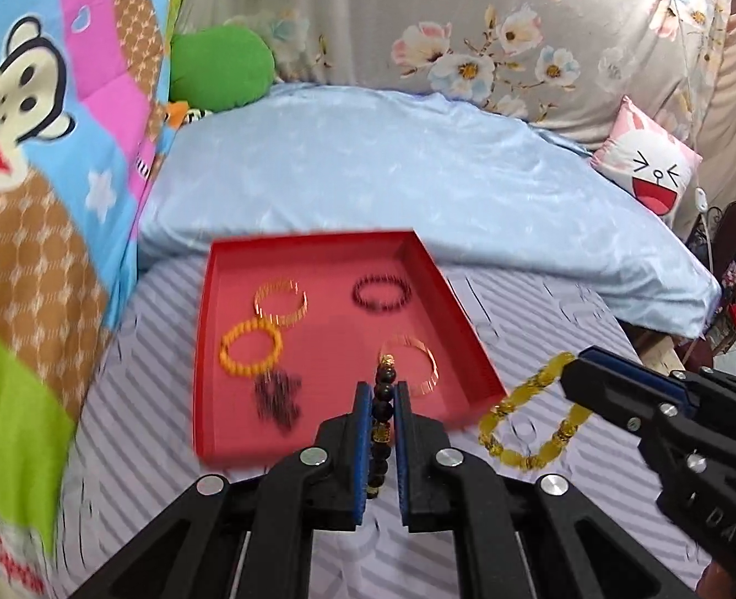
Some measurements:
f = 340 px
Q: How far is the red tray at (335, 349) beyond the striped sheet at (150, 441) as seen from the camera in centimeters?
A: Looks like 9.8 cm.
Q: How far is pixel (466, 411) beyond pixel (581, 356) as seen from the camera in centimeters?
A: Looks like 11.5 cm.
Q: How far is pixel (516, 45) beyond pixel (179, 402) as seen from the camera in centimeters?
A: Looks like 52.9 cm.
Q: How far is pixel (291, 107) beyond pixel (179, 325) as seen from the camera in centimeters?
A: Looks like 45.7 cm.
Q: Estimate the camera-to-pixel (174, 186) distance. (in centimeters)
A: It's roughly 43.4 cm from the lens.
